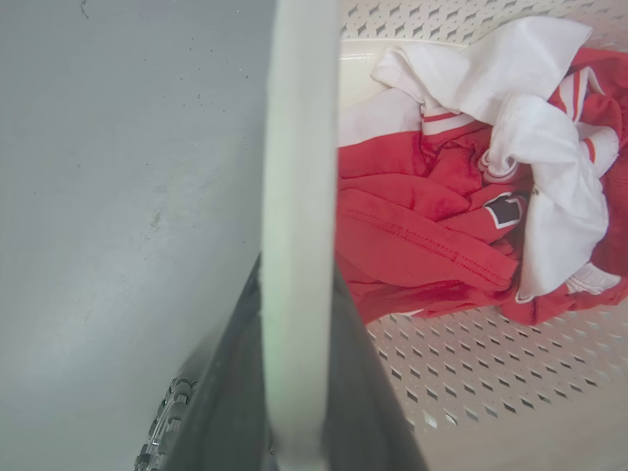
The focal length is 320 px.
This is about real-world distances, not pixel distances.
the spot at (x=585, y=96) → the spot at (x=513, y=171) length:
7 centimetres
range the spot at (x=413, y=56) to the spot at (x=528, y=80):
7 centimetres
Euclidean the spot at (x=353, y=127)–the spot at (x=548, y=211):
14 centimetres
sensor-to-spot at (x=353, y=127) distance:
23 centimetres
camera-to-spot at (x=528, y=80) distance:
20 centimetres
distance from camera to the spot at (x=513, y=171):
21 centimetres
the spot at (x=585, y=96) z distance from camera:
21 centimetres
